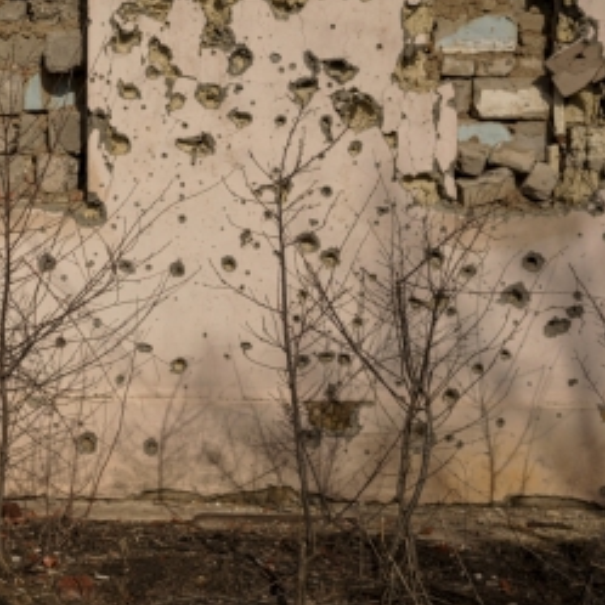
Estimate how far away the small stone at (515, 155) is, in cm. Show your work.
Edges: (492, 149), (535, 163)
Real span ≈ 21.4 cm
Span in the image = sqrt((535 - 492)^2 + (163 - 149)^2) = 45 px
Focal length ≈ 1190 px
Depth = focal length * real span / span in the image = 1190 * 21.4 / 45 = 565.9 cm
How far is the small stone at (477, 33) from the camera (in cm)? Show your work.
Edges: (437, 36), (518, 33)
Real span ≈ 38.2 cm
Span in the image = sqrt((518 - 437)^2 + (36 - 33)^2) = 81 px
Depth = focal length * real span / span in the image = 1190 * 38.2 / 81 = 561.2 cm
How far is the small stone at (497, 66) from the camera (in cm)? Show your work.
Edges: (475, 65), (514, 65)
Real span ≈ 18.4 cm
Span in the image = 514 - 475 = 39 px
Depth = focal length * real span / span in the image = 1190 * 18.4 / 39 = 561.4 cm
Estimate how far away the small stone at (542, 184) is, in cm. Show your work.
Edges: (552, 165), (531, 199)
Real span ≈ 18.6 cm
Span in the image = sqrt((552 - 531)^2 + (199 - 165)^2) = 40 px
Depth = focal length * real span / span in the image = 1190 * 18.6 / 40 = 553.4 cm
